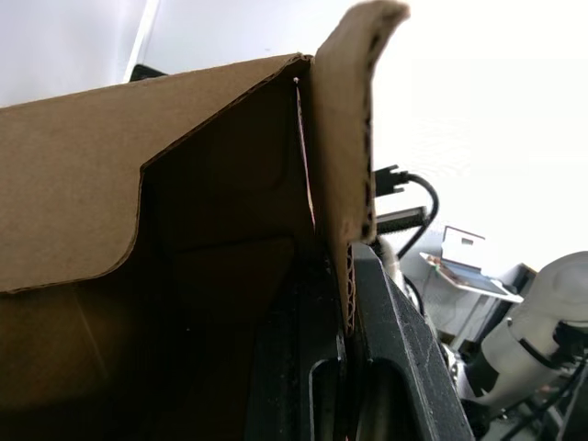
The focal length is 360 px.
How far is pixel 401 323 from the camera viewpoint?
6.6 centimetres

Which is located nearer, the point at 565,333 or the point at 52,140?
the point at 52,140

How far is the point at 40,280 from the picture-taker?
61 mm

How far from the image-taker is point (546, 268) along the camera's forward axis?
0.317 meters

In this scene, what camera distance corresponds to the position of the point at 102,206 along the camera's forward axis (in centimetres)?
6.3

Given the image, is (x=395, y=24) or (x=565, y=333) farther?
(x=565, y=333)

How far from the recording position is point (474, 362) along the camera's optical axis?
1.190 feet

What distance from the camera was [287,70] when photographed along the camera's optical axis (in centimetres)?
7.0

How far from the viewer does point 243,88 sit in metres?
0.065

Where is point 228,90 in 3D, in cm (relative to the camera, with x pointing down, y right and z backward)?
(-2.3, -1.2, -6.5)

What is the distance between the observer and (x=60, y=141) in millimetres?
68

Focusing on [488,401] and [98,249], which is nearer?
[98,249]

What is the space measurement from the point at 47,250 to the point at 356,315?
5.6cm

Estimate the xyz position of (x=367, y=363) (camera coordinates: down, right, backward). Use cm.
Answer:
(2.3, 1.2, -5.9)

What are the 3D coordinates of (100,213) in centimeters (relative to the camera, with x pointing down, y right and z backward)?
(-0.1, -3.4, -6.2)

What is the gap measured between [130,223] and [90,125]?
2.2cm

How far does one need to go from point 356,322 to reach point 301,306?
0.010 m

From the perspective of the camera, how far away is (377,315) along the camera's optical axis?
6.5cm

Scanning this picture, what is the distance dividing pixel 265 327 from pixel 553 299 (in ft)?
1.080

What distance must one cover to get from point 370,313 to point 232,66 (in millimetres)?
54
